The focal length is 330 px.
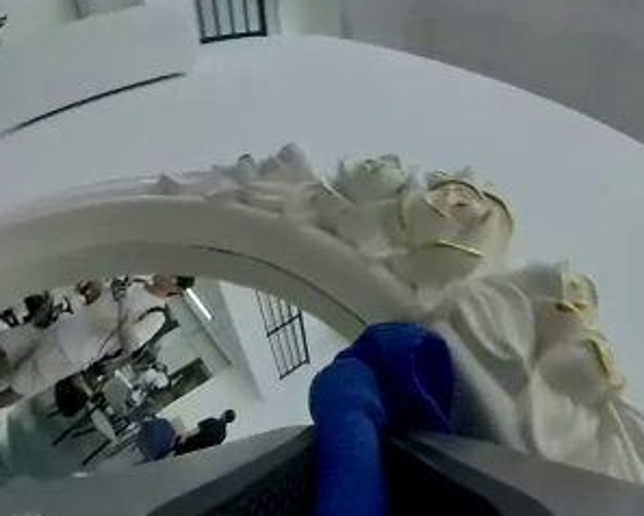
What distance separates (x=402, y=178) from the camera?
15.5 cm

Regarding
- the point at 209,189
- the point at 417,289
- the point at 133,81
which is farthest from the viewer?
the point at 133,81

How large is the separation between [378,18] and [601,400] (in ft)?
16.04

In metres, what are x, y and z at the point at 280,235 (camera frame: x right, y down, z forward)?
(-0.022, -0.012, 0.174)

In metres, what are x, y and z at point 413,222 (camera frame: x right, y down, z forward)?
(0.039, -0.016, 0.138)

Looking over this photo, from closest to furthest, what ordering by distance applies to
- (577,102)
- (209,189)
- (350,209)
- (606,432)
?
(606,432) < (350,209) < (209,189) < (577,102)

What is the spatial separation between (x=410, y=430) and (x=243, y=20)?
13.562 ft

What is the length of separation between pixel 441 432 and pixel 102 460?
4.06m

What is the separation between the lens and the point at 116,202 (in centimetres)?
21.1

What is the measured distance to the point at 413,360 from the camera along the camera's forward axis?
107mm

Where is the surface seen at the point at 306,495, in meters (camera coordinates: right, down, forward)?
(-0.006, 0.068, 0.082)

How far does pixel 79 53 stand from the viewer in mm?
794

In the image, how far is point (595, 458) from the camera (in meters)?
0.06

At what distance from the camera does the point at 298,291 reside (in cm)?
18.2

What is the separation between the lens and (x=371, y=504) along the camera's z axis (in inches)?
2.98

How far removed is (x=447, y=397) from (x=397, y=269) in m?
0.06

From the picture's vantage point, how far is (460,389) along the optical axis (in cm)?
10.0

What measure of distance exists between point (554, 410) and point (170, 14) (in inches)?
51.16

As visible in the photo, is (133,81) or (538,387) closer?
(538,387)

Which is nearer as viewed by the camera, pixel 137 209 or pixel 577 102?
pixel 137 209

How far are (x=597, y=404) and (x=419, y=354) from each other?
6.0 centimetres

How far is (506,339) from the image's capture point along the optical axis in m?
0.10

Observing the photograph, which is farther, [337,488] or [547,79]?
[547,79]
